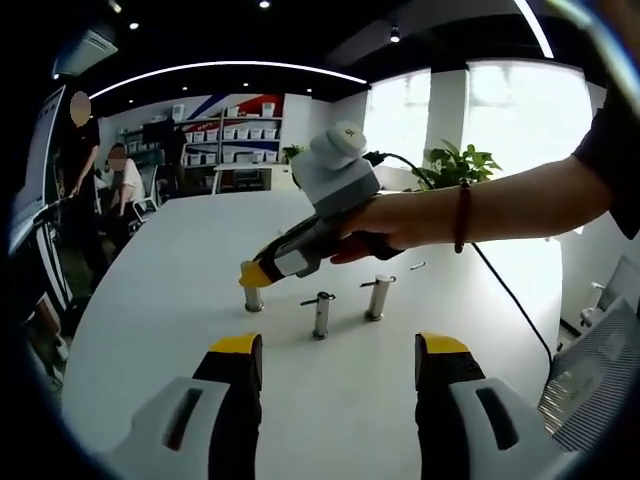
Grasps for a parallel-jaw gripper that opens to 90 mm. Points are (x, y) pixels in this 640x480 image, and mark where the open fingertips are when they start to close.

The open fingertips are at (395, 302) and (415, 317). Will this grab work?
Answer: No

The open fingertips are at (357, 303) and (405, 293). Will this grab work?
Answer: Yes

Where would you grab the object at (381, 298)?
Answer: [[370, 290], [389, 304]]

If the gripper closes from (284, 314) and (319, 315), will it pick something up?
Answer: No

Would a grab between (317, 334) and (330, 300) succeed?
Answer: Yes

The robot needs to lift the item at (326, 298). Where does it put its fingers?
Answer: [[307, 313], [340, 319]]

